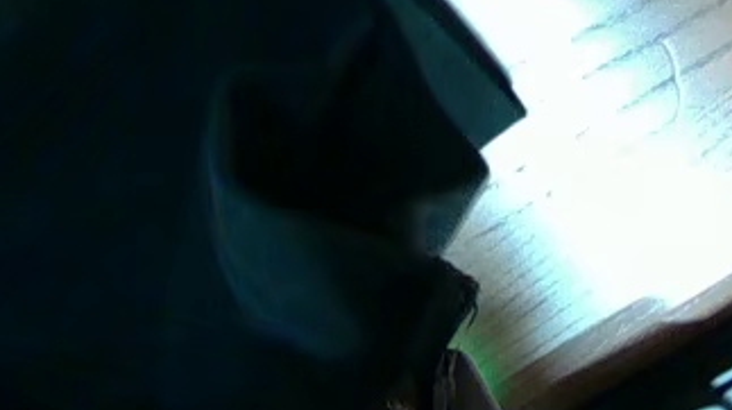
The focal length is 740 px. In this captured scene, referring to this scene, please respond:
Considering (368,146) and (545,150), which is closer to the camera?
(368,146)

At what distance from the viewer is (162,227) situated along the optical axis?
20.3cm

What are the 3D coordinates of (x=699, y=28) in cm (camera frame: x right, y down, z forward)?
(9.3, -4.9, 19.5)

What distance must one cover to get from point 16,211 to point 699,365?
0.817ft

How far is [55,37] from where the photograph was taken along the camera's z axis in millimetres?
175

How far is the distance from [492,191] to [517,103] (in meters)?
0.04

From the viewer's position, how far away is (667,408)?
0.954 ft

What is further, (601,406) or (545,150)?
(601,406)

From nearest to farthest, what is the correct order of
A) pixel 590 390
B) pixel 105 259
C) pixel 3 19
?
pixel 3 19
pixel 105 259
pixel 590 390

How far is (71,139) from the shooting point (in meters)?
0.19

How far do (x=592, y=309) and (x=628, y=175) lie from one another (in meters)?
0.06

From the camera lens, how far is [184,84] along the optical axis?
185 millimetres

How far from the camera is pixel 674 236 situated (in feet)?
0.82

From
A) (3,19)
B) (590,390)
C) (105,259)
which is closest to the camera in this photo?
(3,19)

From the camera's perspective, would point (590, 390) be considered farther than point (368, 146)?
Yes

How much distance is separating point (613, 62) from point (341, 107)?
0.258 ft

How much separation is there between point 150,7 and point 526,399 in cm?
21.8

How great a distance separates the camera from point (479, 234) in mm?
239

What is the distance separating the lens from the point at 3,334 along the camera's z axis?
0.700 ft

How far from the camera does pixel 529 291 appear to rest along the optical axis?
26.0 centimetres

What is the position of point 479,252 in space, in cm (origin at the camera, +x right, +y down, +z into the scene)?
(3.8, 1.5, 24.4)

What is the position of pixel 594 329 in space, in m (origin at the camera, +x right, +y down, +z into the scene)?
(0.088, 0.047, 0.281)
